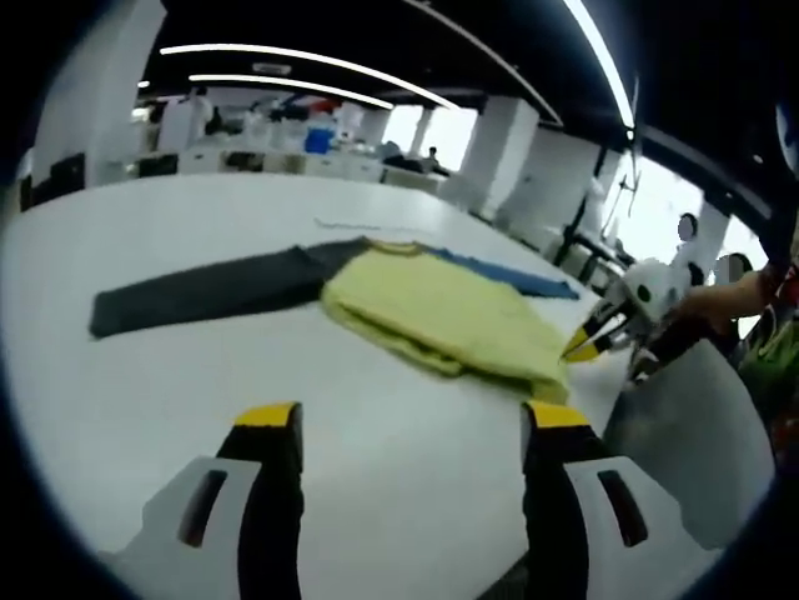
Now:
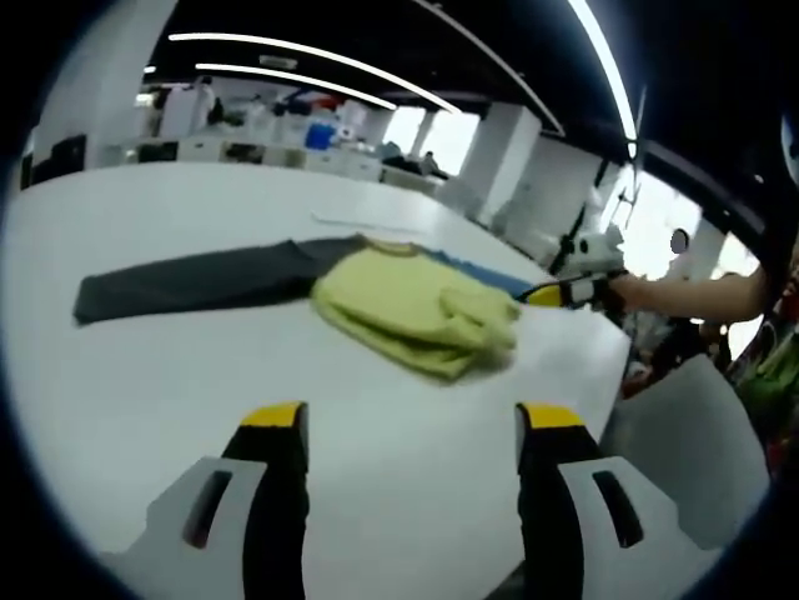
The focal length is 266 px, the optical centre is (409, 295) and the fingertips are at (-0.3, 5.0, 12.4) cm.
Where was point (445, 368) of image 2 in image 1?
[453, 365]
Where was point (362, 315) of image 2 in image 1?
[370, 316]
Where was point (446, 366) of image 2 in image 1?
[454, 363]
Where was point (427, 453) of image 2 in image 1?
[436, 448]
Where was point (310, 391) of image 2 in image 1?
[314, 391]
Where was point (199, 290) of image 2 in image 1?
[210, 299]
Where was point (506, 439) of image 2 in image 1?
[511, 435]
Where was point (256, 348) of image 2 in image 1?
[269, 351]
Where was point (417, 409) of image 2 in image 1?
[426, 405]
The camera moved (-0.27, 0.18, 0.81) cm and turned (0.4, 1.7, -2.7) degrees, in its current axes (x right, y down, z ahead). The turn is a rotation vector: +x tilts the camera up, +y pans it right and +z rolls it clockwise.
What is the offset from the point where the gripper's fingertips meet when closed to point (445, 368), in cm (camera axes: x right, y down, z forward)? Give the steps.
Same point in image 1: (453, 365)
Lens distortion: small
Corrected for the turn = (453, 365) rotated by (-0.4, -1.7, 2.7) degrees = (442, 368)
Disparity in x = 442 - 445 = -3 px, too small to triangulate
Depth ≈ 24.6 cm
Right of the camera ≈ 3.4 cm
Down from the camera ≈ 7.0 cm
From the fingertips = (right, down, depth) - fingertips = (3.4, 7.0, 24.6) - (-0.3, 5.0, 12.4) = (3.7, 2.0, 12.2) cm
Between the fingers? no
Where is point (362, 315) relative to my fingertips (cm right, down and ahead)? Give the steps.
Same point in image 1: (370, 316)
Lens distortion: small
Corrected for the turn = (370, 316) rotated by (-0.4, -1.7, 2.7) degrees = (361, 316)
Disparity in x = 361 - 362 = -1 px, too small to triangulate
Depth ≈ 27.2 cm
Right of the camera = (x - centre x) * depth / focal length = (362 - 409) * 27.2 / 266 = -4.8 cm
Down from the camera = (y - centre y) * depth / focal length = (315 - 295) * 27.2 / 266 = 2.0 cm
From the fingertips = (right, down, depth) - fingertips = (-4.8, 2.0, 27.2) - (-0.3, 5.0, 12.4) = (-4.5, -3.0, 14.8) cm
Between the fingers? no
